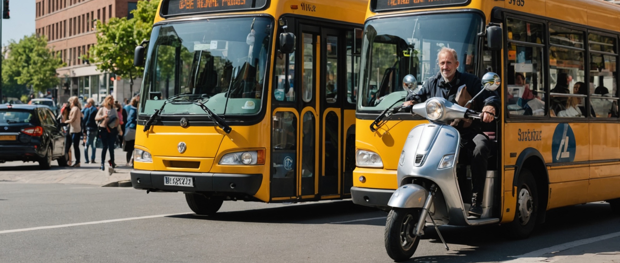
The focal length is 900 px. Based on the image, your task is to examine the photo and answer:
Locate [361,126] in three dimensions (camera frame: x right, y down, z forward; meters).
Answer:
(0.56, -0.05, 9.87)

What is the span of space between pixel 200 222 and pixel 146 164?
1.04 meters

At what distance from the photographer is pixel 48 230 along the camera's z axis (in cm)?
1007

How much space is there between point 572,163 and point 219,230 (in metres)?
4.22

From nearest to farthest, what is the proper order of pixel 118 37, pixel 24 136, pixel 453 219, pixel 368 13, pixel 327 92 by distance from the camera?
pixel 453 219, pixel 368 13, pixel 327 92, pixel 24 136, pixel 118 37

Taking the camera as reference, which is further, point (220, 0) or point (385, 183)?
point (220, 0)

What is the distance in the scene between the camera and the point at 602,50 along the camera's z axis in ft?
38.8

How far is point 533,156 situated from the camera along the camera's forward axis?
32.4 ft

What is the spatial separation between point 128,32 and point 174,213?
177 ft

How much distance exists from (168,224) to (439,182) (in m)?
4.07

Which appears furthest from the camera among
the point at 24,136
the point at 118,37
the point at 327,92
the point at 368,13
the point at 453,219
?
the point at 118,37

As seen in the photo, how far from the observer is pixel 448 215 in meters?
8.34

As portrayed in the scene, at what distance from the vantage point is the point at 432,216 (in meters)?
8.34

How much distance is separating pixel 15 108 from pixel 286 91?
13263mm

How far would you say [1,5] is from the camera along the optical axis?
65180mm

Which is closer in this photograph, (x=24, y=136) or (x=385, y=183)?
(x=385, y=183)

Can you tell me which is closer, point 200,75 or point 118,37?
point 200,75

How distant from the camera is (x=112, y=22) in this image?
6681 cm

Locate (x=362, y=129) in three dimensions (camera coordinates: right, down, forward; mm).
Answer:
(569, -18, 9829)

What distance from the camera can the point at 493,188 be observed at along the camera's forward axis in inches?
357

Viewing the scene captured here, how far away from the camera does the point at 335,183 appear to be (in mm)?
12063

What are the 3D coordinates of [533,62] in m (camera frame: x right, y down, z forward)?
(2.45, -0.75, 9.96)

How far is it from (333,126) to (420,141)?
393cm
